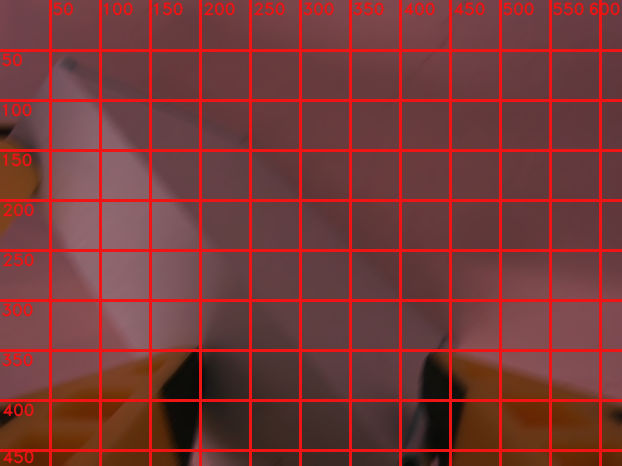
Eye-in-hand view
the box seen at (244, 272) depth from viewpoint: 9.5 centimetres
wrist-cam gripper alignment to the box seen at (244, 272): 1.8 centimetres to the left / 2.0 centimetres up
